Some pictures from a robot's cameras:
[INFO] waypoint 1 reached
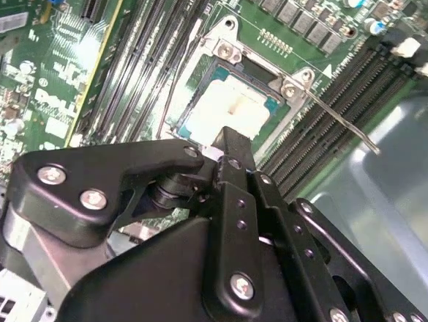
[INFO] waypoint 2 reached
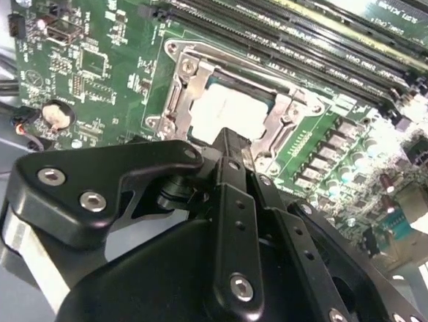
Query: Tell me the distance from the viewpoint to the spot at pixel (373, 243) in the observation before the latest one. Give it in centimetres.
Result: 16.2
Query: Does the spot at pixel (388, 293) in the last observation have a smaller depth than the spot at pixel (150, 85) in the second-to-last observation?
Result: yes
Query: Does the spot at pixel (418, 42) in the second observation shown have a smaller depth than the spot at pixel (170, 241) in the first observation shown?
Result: no
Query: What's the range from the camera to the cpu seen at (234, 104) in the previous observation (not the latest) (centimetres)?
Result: 18.0
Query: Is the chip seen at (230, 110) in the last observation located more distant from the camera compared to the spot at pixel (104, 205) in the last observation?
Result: yes
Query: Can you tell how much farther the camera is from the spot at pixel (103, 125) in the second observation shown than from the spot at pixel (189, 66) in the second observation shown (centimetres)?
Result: 4.4
